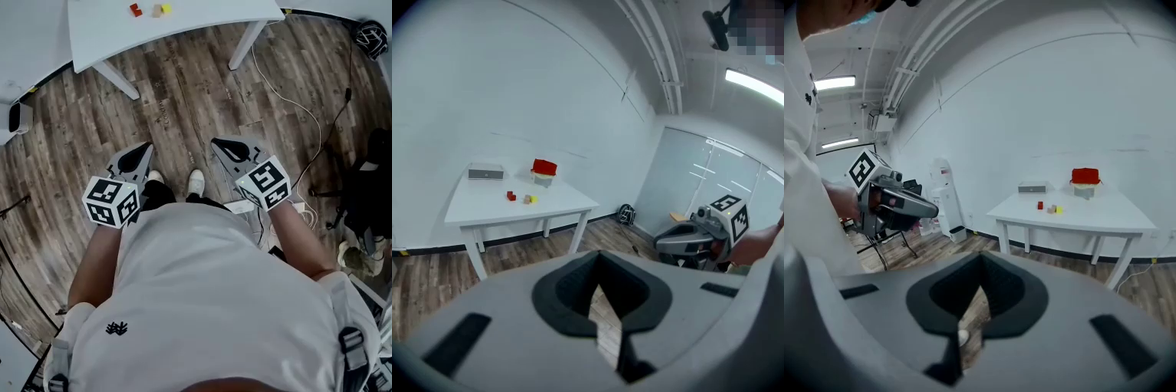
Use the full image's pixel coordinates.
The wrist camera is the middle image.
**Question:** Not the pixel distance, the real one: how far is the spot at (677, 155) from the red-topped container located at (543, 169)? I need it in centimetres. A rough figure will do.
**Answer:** about 251 centimetres

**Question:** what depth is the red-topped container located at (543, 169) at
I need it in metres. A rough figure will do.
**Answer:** about 0.81 metres

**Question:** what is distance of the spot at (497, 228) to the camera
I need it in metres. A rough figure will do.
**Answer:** about 0.96 metres

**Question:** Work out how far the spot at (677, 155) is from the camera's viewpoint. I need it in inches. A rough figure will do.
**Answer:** about 75 inches

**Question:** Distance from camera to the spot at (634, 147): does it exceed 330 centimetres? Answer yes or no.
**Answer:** no

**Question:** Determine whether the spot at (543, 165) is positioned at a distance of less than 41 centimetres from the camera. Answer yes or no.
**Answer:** no

